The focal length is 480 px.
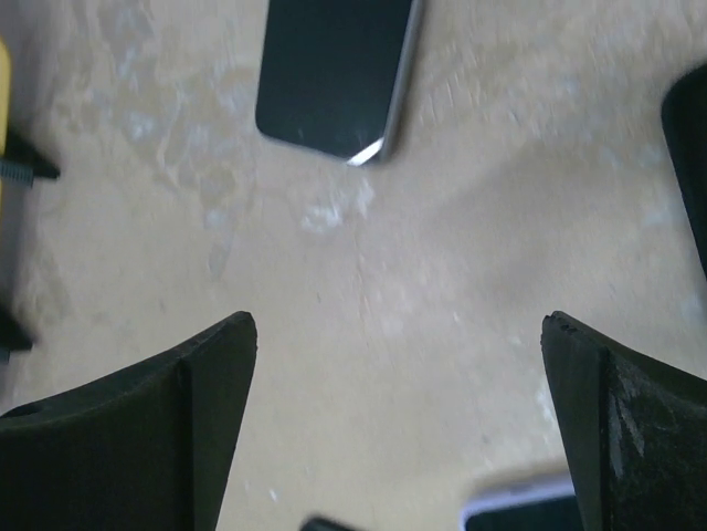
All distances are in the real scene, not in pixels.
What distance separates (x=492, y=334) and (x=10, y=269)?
376mm

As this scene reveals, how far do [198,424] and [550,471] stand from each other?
165 millimetres

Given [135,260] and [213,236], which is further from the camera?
[135,260]

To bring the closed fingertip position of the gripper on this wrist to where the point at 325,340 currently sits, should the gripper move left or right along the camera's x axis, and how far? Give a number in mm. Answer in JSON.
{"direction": "left", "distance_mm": 29}

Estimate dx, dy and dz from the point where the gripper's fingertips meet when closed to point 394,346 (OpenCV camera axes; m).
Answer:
(0.006, 0.022, 0.083)

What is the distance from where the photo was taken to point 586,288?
0.18 meters

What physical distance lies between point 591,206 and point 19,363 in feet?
1.49

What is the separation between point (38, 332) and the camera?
0.40 meters

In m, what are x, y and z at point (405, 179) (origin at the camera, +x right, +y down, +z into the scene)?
(0.024, -0.038, 0.211)

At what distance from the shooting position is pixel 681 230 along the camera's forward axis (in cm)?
16.0

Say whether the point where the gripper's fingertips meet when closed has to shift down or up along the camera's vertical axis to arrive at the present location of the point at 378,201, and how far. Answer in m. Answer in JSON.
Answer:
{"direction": "up", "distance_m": 0.047}

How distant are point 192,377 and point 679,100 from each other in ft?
0.55

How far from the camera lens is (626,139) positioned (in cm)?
16.3

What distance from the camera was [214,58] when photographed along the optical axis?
0.25 m

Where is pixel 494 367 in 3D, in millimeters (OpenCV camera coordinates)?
(63, 46, 207)

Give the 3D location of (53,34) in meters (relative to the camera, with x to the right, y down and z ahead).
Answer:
(-0.179, -0.138, 0.309)

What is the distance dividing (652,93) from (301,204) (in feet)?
0.52

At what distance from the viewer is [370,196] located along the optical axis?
0.22 meters

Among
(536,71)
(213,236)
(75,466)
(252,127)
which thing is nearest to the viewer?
(75,466)

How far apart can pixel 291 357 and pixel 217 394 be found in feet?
0.49

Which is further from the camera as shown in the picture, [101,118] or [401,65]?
[101,118]

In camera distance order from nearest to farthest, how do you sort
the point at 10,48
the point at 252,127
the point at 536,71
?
the point at 536,71, the point at 252,127, the point at 10,48

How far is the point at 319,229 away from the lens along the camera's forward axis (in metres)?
0.24

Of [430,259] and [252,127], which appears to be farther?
[252,127]

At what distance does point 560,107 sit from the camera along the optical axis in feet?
0.57

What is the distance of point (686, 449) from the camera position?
68mm

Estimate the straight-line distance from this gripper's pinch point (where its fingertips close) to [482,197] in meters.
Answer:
0.08
